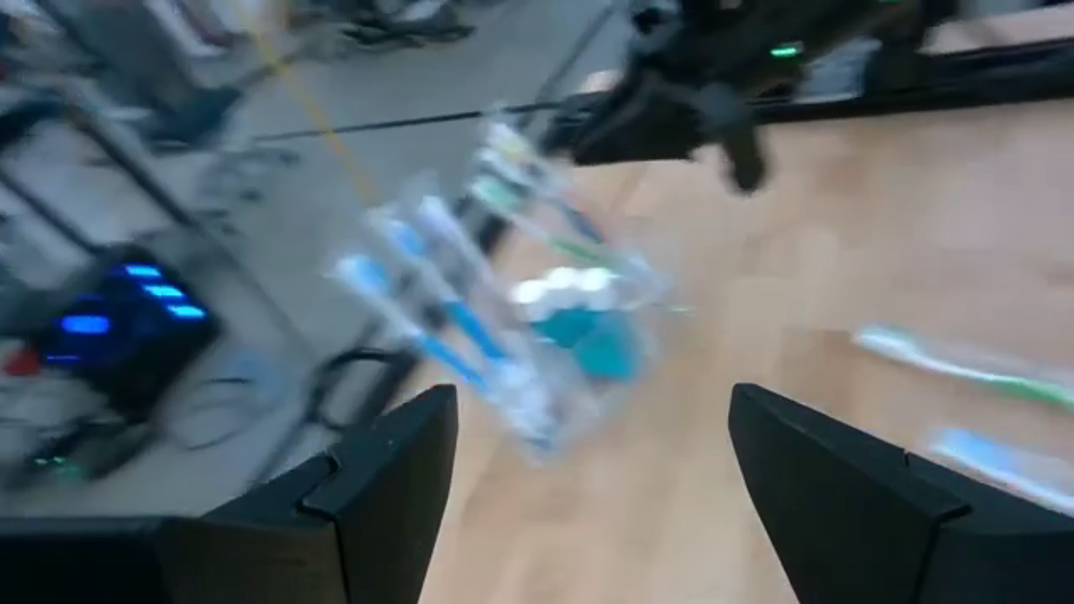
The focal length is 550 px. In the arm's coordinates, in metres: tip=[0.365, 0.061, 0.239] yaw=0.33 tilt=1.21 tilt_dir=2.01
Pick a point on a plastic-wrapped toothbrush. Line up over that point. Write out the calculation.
Plastic-wrapped toothbrush: pixel (1034, 383)
Where the gripper would land: below the image
Error right in the image ≈ 0.218 m
Error up in the image ≈ 0.134 m
Image right, in the arm's axes = (cos(yaw), sin(yaw)) = (cos(0.33), sin(0.33)) = (0.946, 0.324)
Image up, in the arm's axes = (-sin(yaw), cos(yaw)) = (-0.324, 0.946)
Move = error right × image right + error up × image up = 0.218 × (0.946, 0.324) + 0.134 × (-0.324, 0.946) = (0.163, 0.197) m
Goal = tip + move = (0.365, 0.061) + (0.163, 0.197) = (0.528, 0.258) m
Length of the move = √(0.163² + 0.197²) = 0.256 m
Already lined up (within 0.02 m)? 0.256 ≥ 0.02, so no
